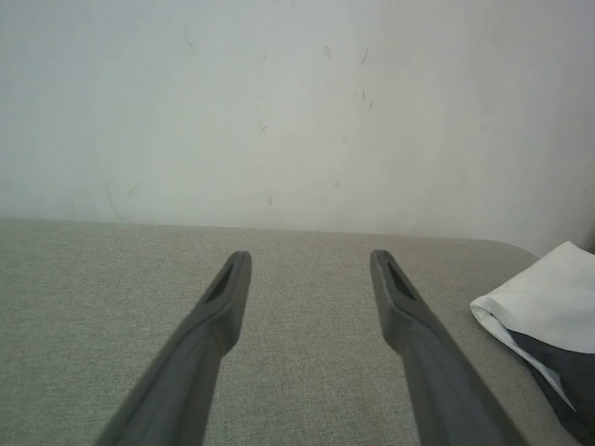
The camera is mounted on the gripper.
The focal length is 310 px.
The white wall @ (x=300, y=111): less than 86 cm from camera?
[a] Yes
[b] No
a
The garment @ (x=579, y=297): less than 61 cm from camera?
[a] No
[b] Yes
b
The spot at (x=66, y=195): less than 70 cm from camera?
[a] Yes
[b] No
a
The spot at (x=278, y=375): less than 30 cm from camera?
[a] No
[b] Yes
b
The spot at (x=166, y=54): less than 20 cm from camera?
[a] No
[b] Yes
a
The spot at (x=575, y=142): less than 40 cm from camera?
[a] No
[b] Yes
a
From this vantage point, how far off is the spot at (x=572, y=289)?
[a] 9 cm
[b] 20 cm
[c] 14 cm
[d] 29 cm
d
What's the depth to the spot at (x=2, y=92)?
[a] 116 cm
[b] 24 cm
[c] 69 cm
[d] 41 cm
d
